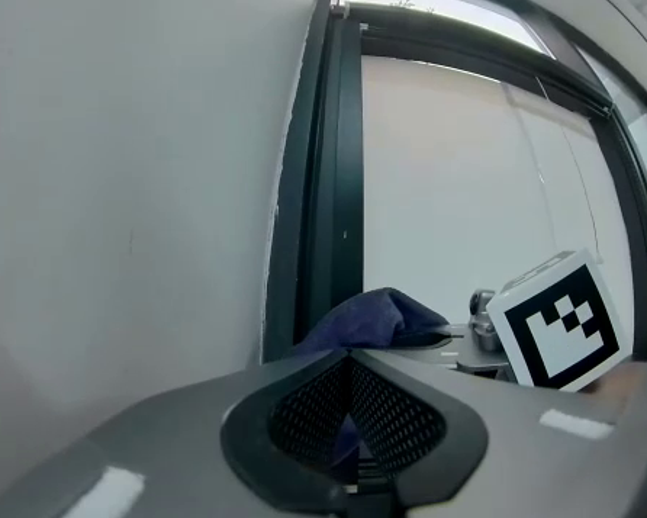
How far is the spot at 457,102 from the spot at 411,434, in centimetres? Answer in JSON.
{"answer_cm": 52.9}
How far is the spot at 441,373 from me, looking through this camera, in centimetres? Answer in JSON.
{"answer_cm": 7.4}
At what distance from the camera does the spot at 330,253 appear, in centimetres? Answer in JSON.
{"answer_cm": 21.6}
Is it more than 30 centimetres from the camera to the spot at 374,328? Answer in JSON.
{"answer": false}
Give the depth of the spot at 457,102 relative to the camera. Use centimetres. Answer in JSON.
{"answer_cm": 33.6}
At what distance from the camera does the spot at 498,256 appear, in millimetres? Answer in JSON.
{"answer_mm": 287}
